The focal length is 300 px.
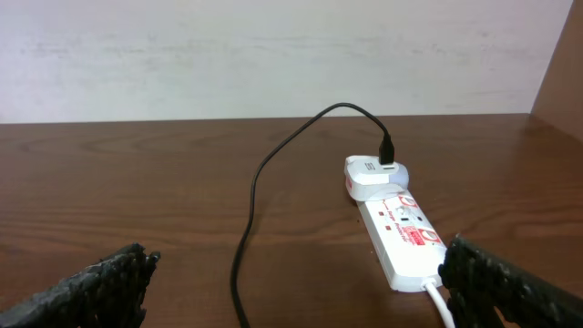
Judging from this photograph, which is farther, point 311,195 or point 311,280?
point 311,195

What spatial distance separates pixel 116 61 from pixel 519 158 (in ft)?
2.381

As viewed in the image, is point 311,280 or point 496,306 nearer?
point 496,306

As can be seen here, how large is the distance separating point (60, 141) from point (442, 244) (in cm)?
64.2

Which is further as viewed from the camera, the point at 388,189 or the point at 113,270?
the point at 388,189

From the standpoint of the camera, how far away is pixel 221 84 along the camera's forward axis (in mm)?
583

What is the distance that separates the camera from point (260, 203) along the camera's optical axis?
386 millimetres

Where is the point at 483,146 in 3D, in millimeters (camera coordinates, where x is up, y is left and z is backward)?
(29, -338, -509)

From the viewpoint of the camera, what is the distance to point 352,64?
57.5 cm

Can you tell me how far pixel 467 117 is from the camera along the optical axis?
616 millimetres

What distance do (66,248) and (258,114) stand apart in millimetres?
399

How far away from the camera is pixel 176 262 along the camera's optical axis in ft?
0.999

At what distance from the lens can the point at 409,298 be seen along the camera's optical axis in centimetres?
26.7

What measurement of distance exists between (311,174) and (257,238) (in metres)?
0.145

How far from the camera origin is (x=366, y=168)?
34.7 cm

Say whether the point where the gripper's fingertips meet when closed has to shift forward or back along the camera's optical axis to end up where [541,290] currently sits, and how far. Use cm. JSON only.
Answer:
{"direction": "back", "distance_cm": 3.2}

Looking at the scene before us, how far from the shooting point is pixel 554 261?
0.986 ft

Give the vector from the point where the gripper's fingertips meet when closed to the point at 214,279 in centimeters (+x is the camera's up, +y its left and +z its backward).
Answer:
(-7.9, 7.2, -19.3)

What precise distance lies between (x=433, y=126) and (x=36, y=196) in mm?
668

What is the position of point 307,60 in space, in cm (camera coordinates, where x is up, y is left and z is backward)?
(19.6, -3.6, -56.8)

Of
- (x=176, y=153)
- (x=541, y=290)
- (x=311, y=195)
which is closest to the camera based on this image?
(x=541, y=290)

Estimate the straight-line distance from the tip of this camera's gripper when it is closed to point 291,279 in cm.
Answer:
20.7

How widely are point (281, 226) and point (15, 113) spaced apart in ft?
2.036

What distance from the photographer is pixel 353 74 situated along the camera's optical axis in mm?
586

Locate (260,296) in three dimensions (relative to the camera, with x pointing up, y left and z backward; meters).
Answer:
(-0.123, 0.026, -0.272)

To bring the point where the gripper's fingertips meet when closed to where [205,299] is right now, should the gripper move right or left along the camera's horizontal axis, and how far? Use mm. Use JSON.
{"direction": "left", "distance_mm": 76}

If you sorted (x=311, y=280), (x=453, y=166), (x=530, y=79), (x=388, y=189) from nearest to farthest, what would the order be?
(x=311, y=280) → (x=388, y=189) → (x=453, y=166) → (x=530, y=79)
